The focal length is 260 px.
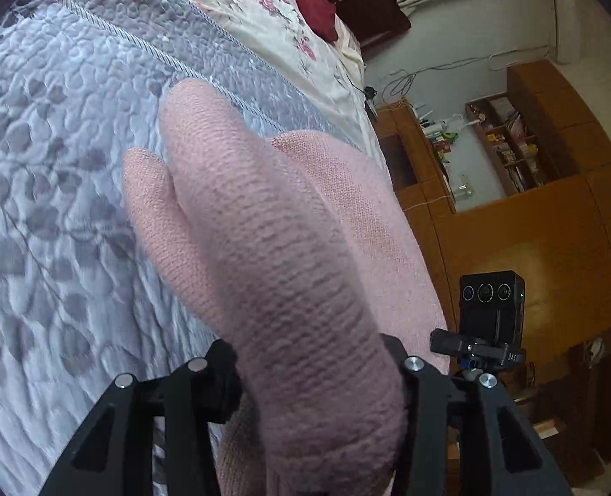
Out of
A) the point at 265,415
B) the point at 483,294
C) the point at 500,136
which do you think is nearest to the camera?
the point at 265,415

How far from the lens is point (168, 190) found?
0.330 feet

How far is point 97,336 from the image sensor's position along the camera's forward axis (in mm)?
94

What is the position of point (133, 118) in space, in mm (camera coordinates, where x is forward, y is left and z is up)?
(164, 147, 112)

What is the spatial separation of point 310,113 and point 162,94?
332 millimetres

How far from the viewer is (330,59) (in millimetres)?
807

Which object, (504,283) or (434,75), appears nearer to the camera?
(504,283)

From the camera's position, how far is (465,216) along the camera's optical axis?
5.099 ft

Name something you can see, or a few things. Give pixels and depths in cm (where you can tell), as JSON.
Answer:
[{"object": "pink knitted garment", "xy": [346, 211]}, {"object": "grey quilt", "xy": [72, 211]}, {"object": "stand", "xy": [491, 309], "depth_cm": 23.1}]

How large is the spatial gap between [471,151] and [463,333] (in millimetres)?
2553

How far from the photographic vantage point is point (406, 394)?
0.223 feet

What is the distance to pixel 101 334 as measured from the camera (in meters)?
0.10

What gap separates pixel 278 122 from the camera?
378mm

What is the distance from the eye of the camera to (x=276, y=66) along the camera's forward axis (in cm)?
42.0

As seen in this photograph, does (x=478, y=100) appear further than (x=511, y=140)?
Yes

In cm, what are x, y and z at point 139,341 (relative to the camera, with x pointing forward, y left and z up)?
(11.6, 9.3, -5.2)

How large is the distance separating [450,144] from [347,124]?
2.23m

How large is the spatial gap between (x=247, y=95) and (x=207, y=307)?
1.143ft
